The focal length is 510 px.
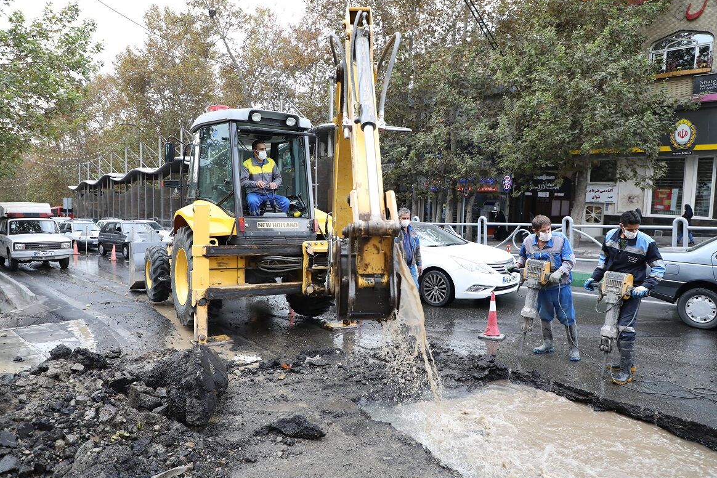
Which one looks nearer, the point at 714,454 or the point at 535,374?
the point at 714,454

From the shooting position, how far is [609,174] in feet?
66.9

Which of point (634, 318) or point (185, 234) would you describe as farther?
point (185, 234)

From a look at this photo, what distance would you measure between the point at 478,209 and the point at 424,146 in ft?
23.0

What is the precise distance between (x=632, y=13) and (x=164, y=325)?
17.0m

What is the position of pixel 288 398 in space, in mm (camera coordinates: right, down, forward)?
(-682, 1561, 4972)

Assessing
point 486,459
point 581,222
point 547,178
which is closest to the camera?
point 486,459

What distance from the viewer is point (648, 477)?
370 centimetres

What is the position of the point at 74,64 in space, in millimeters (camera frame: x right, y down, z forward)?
(-7749, -4760, 13908)

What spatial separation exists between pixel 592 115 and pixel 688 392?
12006mm

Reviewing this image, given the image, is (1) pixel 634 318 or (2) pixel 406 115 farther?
(2) pixel 406 115

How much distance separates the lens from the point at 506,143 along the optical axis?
690 inches

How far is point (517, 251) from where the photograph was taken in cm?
1461

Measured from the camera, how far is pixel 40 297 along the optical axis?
11.4m

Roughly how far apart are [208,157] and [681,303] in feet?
25.7

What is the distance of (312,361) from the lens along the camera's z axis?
6.01 meters

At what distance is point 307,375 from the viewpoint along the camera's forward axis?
5636 mm

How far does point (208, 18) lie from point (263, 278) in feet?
89.9

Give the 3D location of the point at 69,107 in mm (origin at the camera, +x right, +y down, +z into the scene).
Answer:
(-8026, -3658, 14188)

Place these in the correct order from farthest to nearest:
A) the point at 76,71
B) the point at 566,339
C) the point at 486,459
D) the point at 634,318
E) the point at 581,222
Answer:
the point at 581,222 → the point at 76,71 → the point at 566,339 → the point at 634,318 → the point at 486,459

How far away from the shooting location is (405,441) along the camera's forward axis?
4087 mm

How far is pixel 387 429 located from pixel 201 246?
12.0 feet

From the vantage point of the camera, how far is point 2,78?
11.1 metres
